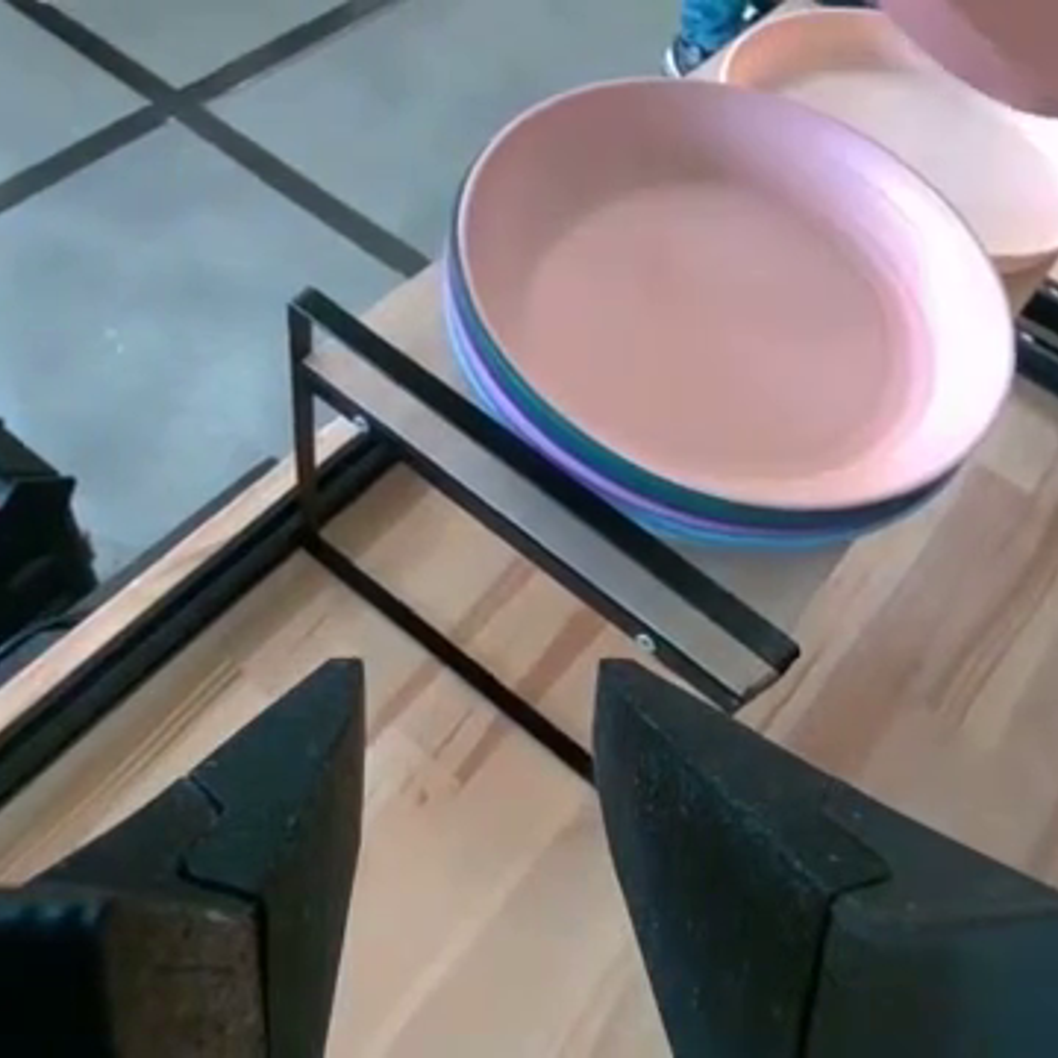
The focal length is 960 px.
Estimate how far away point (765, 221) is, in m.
0.371
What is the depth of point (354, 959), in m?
0.386
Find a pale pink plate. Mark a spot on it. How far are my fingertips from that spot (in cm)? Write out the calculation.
Where the fingertips would meet: at (494, 703), depth ≈ 11.0 cm
Pale pink plate: at (736, 289), depth ≈ 35.2 cm
Ahead = object depth - fingertip depth = 35.2 - 11.0 = 24.2 cm
Right of the fingertips ≈ 11.3 cm
Down from the fingertips ≈ -11.1 cm
Distance = sqrt(ahead^2 + right^2 + down^2) = sqrt(24.2^2 + 11.3^2 + (-11.1)^2) = 28.9 cm
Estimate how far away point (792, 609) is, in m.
0.322
